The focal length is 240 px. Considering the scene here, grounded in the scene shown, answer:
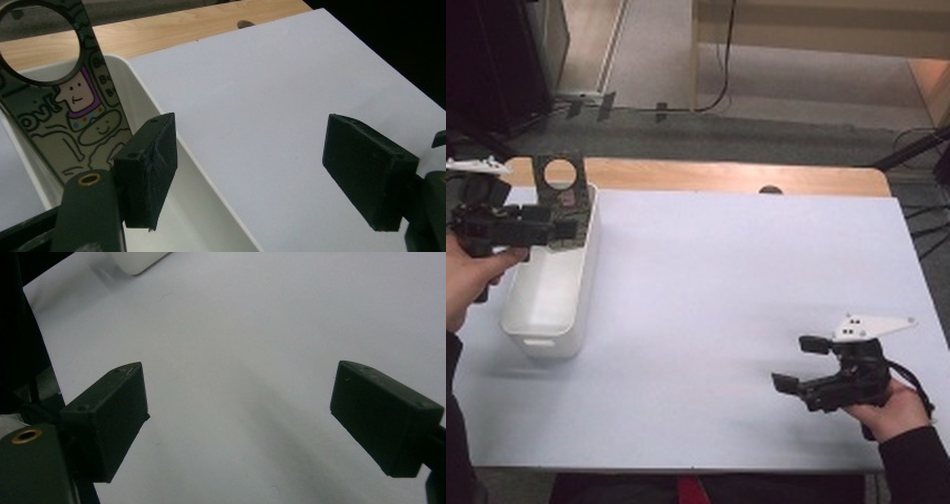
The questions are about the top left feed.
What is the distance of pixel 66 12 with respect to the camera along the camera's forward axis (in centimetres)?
17.3

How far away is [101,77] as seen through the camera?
20.8cm

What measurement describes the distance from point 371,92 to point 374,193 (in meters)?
0.475

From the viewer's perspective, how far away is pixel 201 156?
29.8 cm

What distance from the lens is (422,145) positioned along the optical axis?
0.426m

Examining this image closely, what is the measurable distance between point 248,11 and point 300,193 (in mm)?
421

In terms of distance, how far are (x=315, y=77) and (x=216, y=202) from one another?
0.354m

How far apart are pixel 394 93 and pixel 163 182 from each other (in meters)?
0.559

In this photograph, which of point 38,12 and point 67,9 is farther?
point 38,12

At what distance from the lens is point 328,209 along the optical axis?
307 mm

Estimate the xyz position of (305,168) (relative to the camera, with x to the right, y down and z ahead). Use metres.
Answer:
(0.113, 0.058, 0.332)

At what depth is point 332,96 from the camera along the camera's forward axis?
43.2 centimetres

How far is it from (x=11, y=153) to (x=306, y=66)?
45.2cm

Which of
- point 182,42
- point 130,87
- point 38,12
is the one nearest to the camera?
point 130,87

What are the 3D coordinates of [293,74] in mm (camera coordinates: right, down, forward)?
(125, -93, 434)

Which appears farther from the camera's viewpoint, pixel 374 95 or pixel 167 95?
pixel 374 95

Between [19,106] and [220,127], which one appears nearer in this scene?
[19,106]

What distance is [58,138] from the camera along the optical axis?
0.626ft

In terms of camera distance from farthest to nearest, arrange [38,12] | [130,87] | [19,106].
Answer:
[38,12] → [130,87] → [19,106]

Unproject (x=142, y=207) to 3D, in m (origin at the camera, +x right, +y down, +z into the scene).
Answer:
(-0.024, 0.024, 0.072)

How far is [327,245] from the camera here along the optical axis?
0.919ft

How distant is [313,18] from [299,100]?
0.938 ft

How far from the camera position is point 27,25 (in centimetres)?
119.7
